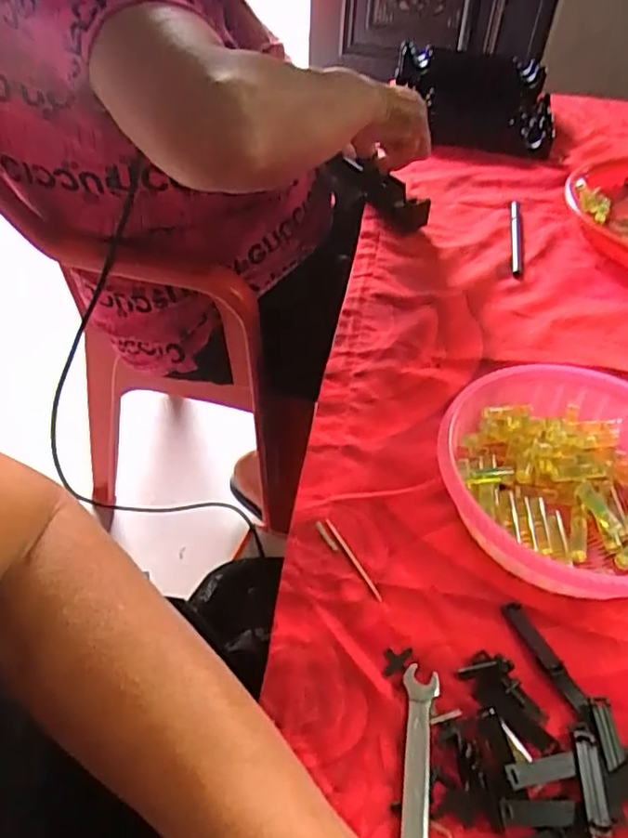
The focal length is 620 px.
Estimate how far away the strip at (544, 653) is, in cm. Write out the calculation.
Edges: (505, 604), (584, 713)
True span ≈ 7.5 cm
Span in the image = √((584 − 505)² + (713 − 604)²) = 135 px
Distance from the camera = focal length × true span ÷ span in the image = 620 × 7.5 ÷ 135 = 34.4 cm
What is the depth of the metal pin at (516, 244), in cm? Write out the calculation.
Edges: (515, 201), (517, 278)
True span ≈ 8.1 cm
Span in the image = √((517 − 515)² + (278 − 201)²) = 77 px
Distance from the camera = focal length × true span ÷ span in the image = 620 × 8.1 ÷ 77 = 65.2 cm
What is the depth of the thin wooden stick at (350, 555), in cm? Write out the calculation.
Edges: (326, 519), (382, 600)
True span ≈ 6.0 cm
Span in the image = √((382 − 326)² + (600 − 519)²) = 98 px
Distance from the camera = focal length × true span ÷ span in the image = 620 × 6.0 ÷ 98 = 38.0 cm
